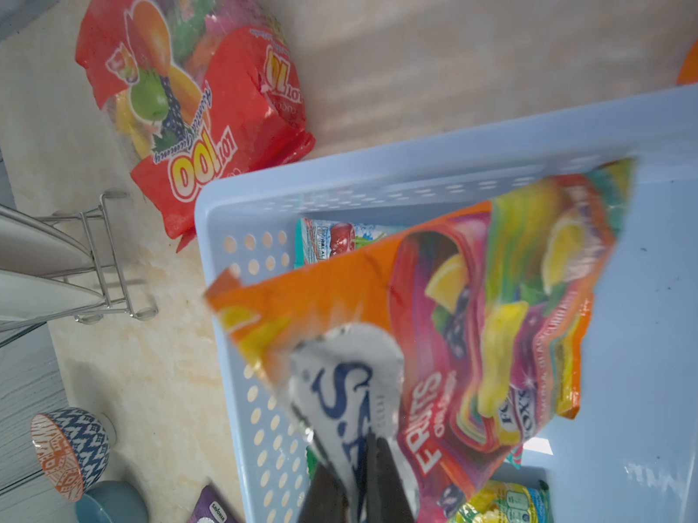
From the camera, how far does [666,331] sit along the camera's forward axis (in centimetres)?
14.1

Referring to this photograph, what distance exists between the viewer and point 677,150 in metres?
0.096

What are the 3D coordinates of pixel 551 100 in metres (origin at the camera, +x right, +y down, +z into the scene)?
(0.104, -0.077, 0.153)

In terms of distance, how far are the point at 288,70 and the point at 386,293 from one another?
0.521 feet

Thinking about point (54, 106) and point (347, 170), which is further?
point (54, 106)

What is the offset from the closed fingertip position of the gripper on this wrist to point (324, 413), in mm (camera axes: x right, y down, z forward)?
(-8, -23, -27)

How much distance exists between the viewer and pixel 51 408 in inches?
19.05

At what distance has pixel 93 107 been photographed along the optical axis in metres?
0.317

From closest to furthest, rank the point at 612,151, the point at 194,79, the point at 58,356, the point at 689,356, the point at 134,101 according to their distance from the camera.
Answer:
the point at 612,151
the point at 689,356
the point at 194,79
the point at 134,101
the point at 58,356

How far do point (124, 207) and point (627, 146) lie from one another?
1.310ft

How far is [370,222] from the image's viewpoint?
195 mm

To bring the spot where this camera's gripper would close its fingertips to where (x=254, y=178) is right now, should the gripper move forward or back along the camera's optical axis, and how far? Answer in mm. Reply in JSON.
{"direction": "forward", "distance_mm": 49}

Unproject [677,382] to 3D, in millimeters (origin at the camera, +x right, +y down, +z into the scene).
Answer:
(167, 57, 142)

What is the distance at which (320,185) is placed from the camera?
12.7 centimetres

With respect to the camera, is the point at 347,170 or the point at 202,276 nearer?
the point at 347,170

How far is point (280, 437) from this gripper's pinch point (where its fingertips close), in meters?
0.120

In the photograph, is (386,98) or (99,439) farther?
(99,439)

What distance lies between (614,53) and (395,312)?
164mm

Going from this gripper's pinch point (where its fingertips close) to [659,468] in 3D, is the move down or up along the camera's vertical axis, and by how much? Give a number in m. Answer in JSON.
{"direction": "down", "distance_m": 0.049}

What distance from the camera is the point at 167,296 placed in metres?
0.316

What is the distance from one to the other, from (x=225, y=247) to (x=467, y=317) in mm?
127

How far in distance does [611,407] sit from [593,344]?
0.116ft

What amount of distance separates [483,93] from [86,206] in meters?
0.424

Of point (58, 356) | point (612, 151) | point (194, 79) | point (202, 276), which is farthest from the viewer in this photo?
point (58, 356)

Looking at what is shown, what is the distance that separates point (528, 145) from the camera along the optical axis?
96 mm

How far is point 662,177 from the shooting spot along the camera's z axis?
12.9cm

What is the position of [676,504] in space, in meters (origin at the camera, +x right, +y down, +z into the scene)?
(0.180, 0.123, 0.148)
